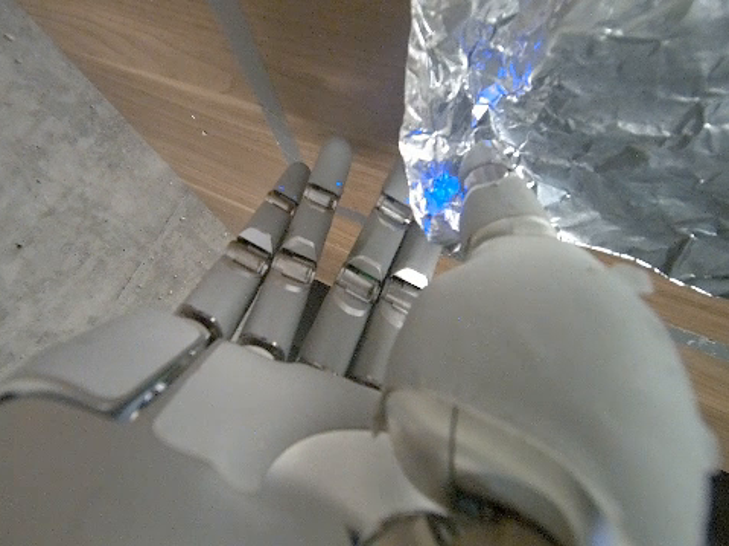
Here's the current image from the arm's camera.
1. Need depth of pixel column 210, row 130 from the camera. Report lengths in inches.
~10.7 inches.
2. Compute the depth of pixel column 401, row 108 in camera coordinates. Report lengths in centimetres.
~16.4 centimetres.
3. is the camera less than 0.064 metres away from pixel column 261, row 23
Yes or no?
No.
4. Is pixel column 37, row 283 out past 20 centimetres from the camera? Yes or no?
Yes.
